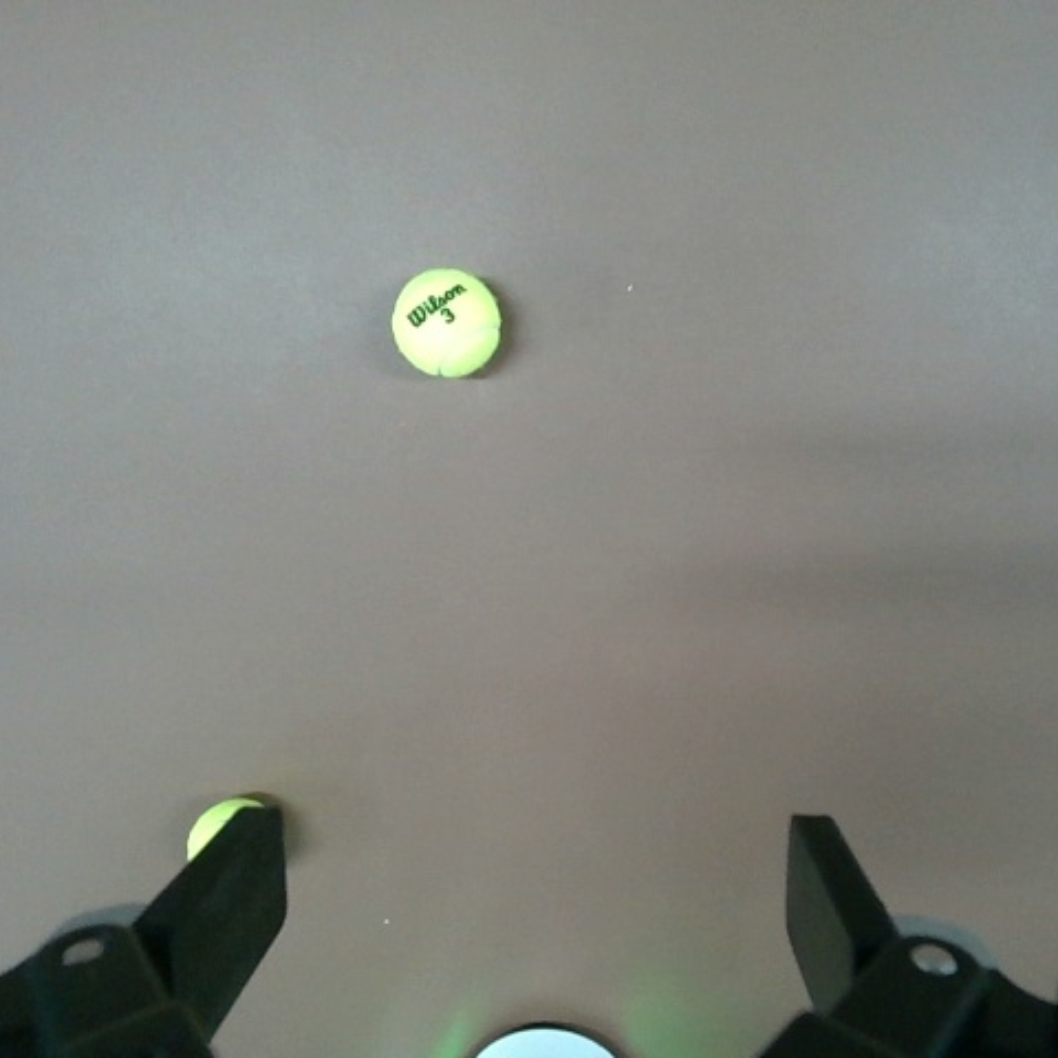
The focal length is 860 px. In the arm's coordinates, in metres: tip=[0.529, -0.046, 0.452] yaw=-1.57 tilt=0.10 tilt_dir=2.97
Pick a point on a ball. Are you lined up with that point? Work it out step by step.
Ball: at (444, 314)
Spot straight below the gripper: (586, 507)
Offset right in the image ~ -0.084 m
Offset up in the image ~ 0.133 m
Image right, in the arm's axes = (cos(yaw), sin(yaw)) = (cos(-1.57), sin(-1.57)) = (0.001, -1.000)
Image up, in the arm's axes = (-sin(yaw), cos(yaw)) = (1.000, 0.001)
Move = offset right * image right + offset up * image up = -0.084 * (0.001, -1.000) + 0.133 * (1.000, 0.001) = (0.133, 0.084) m
Goal = tip + move = (0.529, -0.046) + (0.133, 0.084) = (0.662, 0.038) m
Length of the move = sqrt(0.133**2 + 0.084**2) = 0.157 m
Lined up (within 0.02 m)? 0.157 >= 0.02, so no
